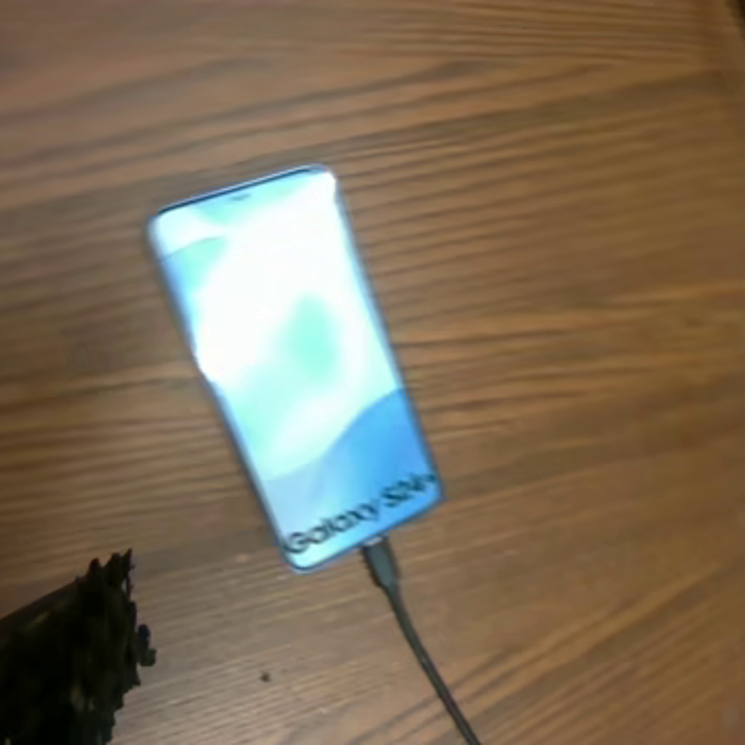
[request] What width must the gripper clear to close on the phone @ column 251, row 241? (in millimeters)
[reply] Probably around 74 millimeters.
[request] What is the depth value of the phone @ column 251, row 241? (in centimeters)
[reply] It's about 26.8 centimeters away.
